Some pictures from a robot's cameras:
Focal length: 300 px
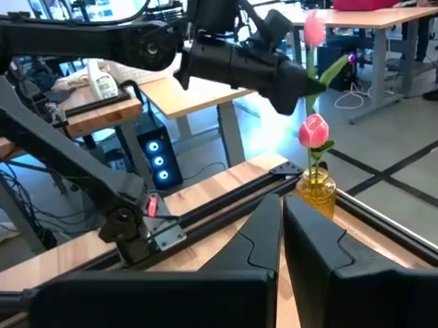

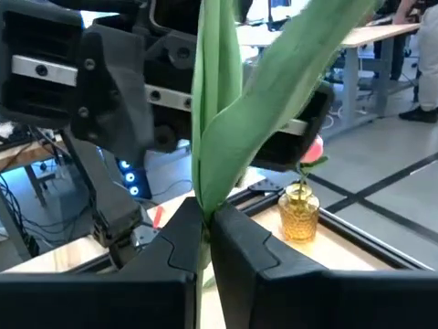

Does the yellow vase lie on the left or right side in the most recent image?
right
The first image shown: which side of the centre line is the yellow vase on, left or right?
right
